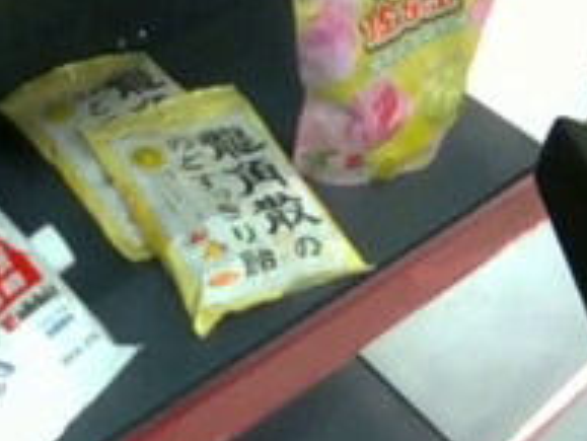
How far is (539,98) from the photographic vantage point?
1.816 metres

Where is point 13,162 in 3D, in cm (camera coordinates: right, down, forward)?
(-19.7, -3.9, 68.1)

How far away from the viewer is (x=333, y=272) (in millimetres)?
655

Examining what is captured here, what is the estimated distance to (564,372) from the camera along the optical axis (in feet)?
4.105

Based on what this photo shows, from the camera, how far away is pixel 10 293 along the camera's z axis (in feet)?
1.869

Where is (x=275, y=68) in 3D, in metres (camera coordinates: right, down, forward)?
(-0.016, -0.117, 0.783)

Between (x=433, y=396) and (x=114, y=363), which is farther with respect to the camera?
(x=433, y=396)

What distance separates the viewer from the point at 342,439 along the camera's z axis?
96.7 cm

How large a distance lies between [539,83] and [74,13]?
49.74 inches

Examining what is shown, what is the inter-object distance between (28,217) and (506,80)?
132.5cm

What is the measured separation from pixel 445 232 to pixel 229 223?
15.1 cm

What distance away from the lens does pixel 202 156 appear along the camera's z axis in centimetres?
68.5

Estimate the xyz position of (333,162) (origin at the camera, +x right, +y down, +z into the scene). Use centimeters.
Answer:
(2.4, -3.9, 70.7)

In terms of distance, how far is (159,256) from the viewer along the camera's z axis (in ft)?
2.103

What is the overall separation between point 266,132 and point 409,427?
403 millimetres

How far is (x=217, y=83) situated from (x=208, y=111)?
0.048m

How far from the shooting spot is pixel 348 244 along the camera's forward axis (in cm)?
67.1

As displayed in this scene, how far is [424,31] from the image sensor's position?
67.8cm

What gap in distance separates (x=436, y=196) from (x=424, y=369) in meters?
0.526
